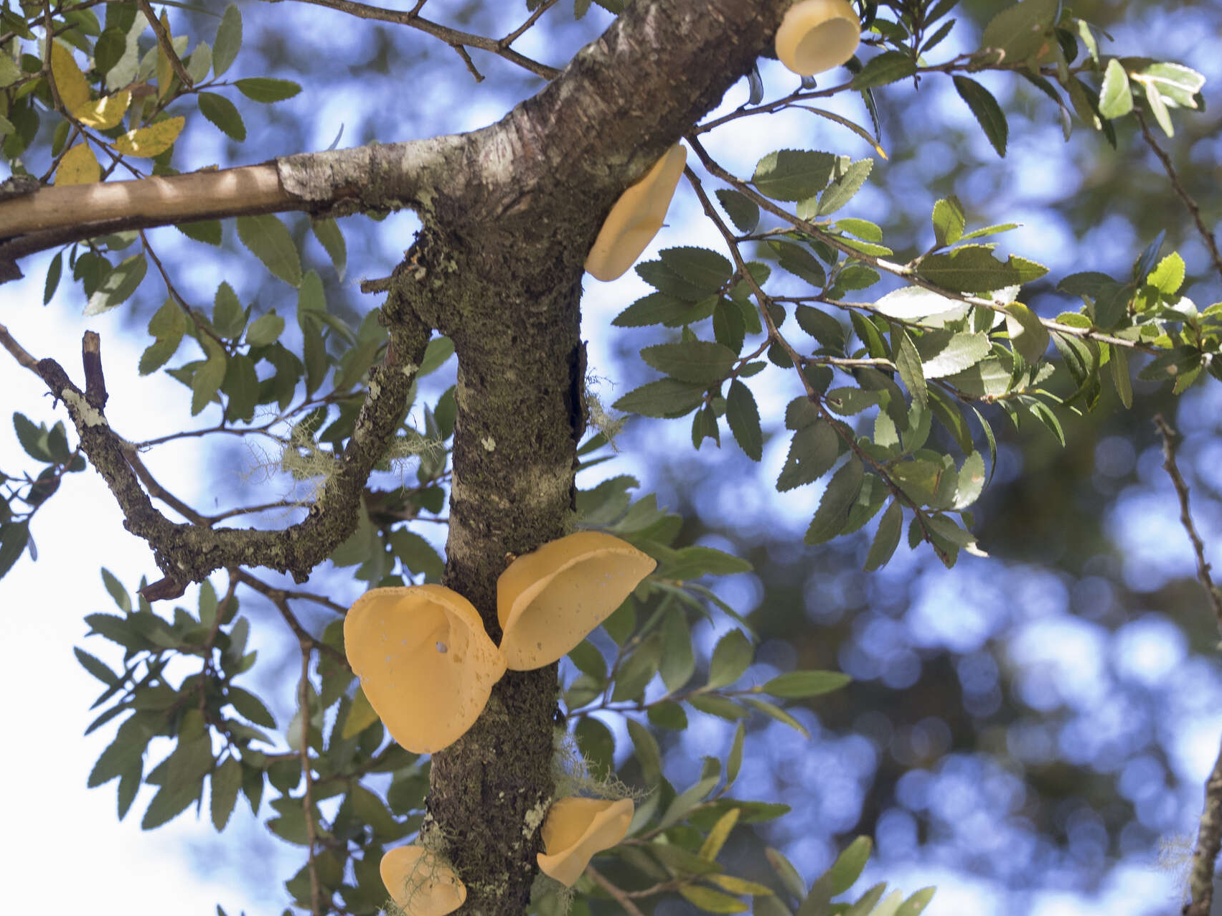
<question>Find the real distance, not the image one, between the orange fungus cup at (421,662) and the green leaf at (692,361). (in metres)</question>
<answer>0.115</answer>
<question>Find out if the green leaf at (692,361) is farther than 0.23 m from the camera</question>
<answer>Yes.</answer>
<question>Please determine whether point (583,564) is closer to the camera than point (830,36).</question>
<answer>No.</answer>
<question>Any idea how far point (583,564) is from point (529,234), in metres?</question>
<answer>0.091</answer>
